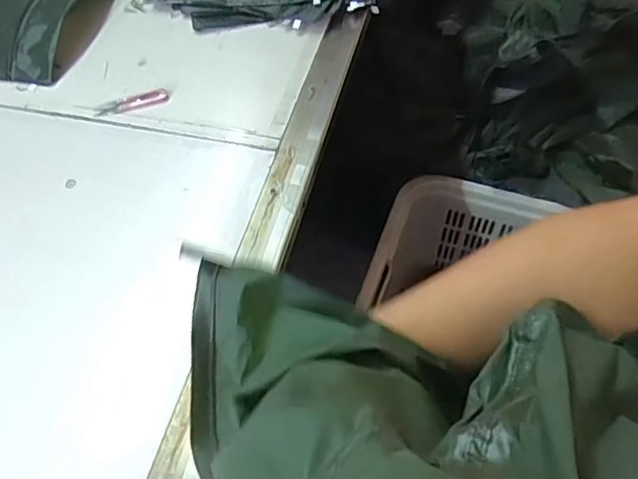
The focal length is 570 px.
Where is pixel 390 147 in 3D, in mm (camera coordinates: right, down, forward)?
(158, -207, 1293)

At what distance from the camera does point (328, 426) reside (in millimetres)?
195

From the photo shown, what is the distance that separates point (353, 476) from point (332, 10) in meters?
0.785

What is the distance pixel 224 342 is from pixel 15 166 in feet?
1.801

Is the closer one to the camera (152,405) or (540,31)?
(152,405)

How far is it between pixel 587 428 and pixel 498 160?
0.970m

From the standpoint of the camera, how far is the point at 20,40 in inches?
31.20

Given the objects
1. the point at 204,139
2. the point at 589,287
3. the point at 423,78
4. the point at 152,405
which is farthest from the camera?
the point at 423,78

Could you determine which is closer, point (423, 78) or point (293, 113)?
point (293, 113)

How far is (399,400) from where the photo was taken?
11.29 inches

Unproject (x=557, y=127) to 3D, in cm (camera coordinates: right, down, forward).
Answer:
(48.8, -23.3, 121.2)

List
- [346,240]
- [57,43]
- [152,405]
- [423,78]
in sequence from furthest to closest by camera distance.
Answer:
[346,240] > [423,78] > [57,43] > [152,405]

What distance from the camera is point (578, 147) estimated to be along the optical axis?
1221 mm

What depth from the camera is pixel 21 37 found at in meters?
0.792

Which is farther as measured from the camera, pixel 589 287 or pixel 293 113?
pixel 293 113

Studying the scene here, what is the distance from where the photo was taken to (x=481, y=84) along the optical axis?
1231 millimetres

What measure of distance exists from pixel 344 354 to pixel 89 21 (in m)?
0.795

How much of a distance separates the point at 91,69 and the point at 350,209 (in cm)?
76.3

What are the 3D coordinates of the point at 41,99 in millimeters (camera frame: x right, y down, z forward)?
(-395, -198, 774)

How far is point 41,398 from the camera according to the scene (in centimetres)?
59.2

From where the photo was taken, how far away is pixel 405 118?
127.2cm

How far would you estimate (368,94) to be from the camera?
1.248m

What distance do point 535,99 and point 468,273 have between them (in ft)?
3.236
